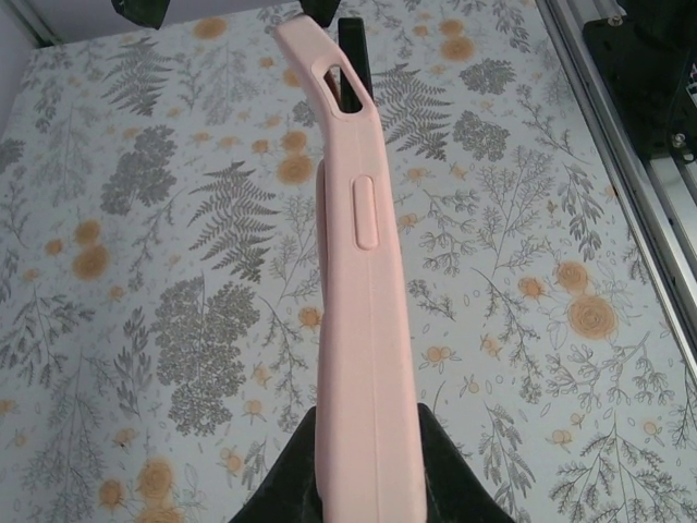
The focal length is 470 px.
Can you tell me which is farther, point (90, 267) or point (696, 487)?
point (90, 267)

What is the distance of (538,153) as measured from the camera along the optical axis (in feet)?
1.596

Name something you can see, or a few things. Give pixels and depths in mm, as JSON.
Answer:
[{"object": "case", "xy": [358, 272], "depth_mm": 71}]

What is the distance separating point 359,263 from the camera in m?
0.072

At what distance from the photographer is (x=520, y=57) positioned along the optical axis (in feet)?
1.804

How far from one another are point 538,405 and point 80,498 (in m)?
0.389

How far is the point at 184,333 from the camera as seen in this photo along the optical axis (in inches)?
17.82

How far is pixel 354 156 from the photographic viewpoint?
8.7 cm

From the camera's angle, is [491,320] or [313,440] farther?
[491,320]

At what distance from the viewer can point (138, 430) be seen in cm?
41.7

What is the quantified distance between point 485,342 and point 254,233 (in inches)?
9.95

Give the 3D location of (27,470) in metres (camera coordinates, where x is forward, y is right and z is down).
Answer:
(0.416, -0.281, 0.183)

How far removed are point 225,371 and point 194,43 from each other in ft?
1.517

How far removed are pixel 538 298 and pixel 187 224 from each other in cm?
36.2

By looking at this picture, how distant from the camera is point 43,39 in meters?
0.714

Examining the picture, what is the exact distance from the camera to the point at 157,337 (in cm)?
45.5

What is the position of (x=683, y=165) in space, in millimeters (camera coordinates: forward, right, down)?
(451, 329, -95)

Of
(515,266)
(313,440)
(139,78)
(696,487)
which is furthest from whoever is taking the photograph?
(139,78)
